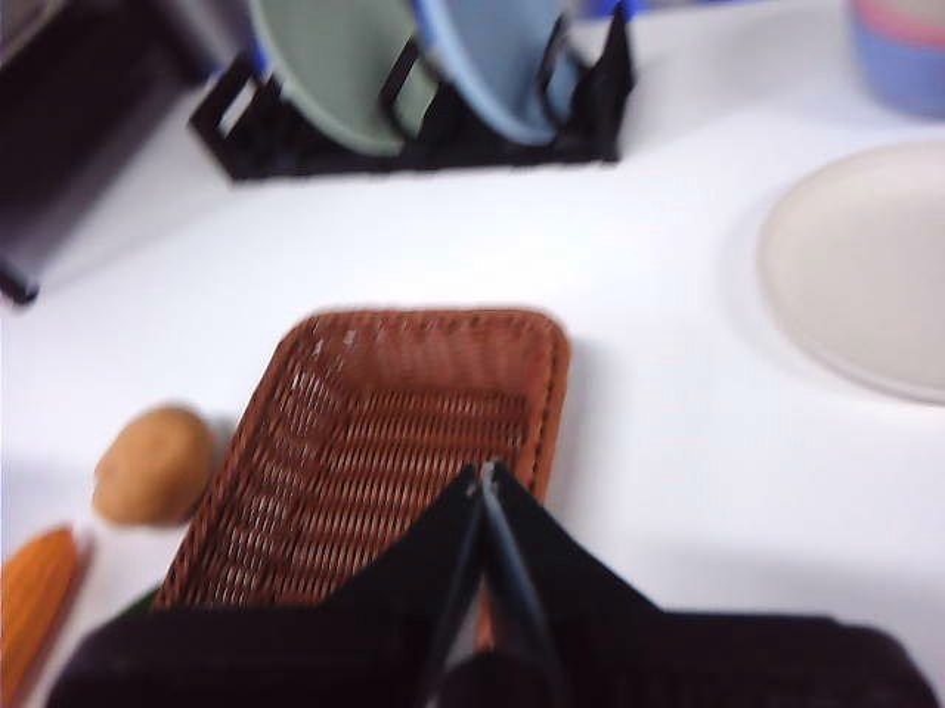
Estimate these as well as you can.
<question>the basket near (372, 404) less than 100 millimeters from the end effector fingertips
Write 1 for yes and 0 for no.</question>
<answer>0</answer>
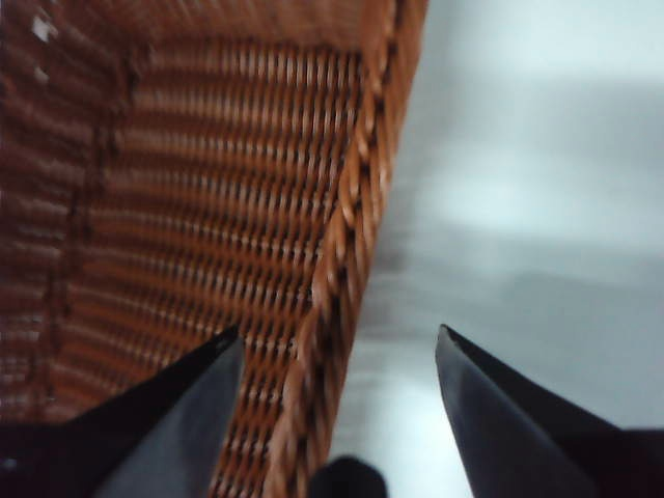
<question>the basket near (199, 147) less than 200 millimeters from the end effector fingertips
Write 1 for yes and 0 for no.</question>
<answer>1</answer>
